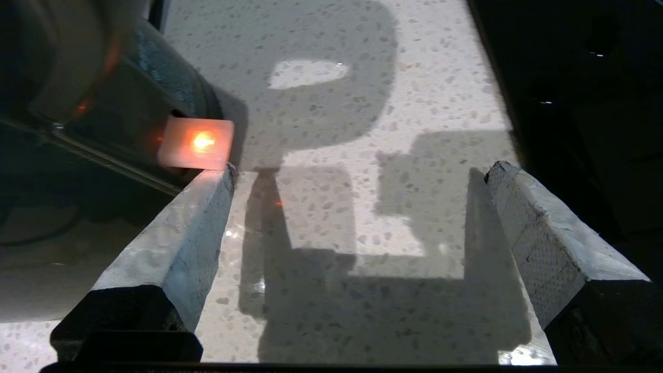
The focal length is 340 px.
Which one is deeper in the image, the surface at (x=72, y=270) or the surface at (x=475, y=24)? surface at (x=475, y=24)
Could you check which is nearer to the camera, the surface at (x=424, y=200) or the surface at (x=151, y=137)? surface at (x=151, y=137)
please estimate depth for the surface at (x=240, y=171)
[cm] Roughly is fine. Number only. 15
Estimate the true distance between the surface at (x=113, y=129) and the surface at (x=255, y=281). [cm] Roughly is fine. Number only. 8
